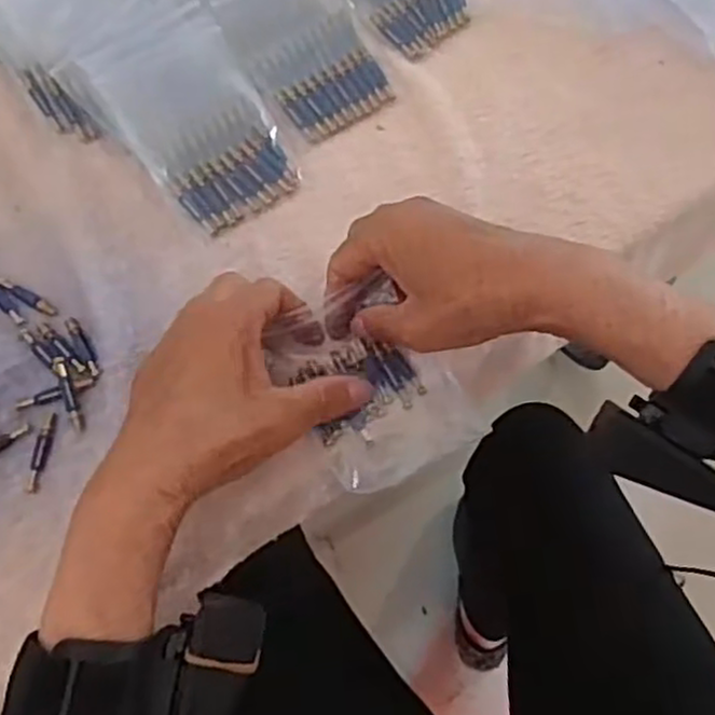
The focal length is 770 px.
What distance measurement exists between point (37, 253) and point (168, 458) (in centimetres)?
19.0

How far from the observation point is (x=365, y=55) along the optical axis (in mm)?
473

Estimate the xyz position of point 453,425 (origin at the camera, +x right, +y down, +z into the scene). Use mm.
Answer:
(50, 34, 390)

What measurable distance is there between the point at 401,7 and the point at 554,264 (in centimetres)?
25.9

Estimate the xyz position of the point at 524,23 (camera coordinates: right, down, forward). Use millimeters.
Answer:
(109, -217, 480)

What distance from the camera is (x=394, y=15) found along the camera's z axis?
19.09 inches

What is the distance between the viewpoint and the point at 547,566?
2.029ft

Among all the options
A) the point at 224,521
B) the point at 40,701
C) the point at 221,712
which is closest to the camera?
the point at 40,701

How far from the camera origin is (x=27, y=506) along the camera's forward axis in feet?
1.303

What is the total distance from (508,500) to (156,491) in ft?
1.291

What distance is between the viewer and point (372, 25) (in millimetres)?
482

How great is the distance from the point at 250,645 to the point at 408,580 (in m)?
0.769

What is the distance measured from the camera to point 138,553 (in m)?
0.312

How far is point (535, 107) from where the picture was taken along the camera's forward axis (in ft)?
1.503

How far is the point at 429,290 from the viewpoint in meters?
0.338

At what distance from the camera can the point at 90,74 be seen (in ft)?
1.430

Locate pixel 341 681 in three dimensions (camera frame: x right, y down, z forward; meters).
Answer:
(-0.010, 0.261, 0.636)

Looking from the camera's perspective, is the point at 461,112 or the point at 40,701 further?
the point at 461,112

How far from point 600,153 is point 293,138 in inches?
7.23

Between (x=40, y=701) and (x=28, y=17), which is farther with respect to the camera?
(x=28, y=17)

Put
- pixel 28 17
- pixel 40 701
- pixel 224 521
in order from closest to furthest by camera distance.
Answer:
pixel 40 701 < pixel 224 521 < pixel 28 17

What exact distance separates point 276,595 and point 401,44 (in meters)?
0.447

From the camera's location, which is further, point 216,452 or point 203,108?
point 203,108
